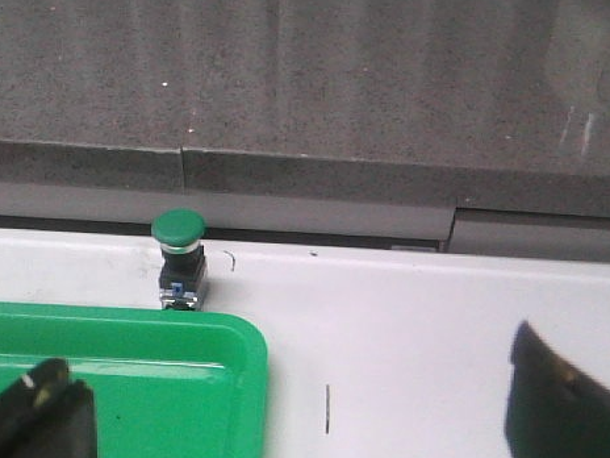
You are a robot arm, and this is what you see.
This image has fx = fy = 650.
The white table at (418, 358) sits 476 millimeters from the camera.
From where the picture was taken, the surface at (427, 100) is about 589 millimeters away.
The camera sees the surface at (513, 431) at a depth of 116 millimeters.
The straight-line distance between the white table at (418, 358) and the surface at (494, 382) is 54 millimeters.
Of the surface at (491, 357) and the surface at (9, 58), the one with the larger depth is the surface at (9, 58).
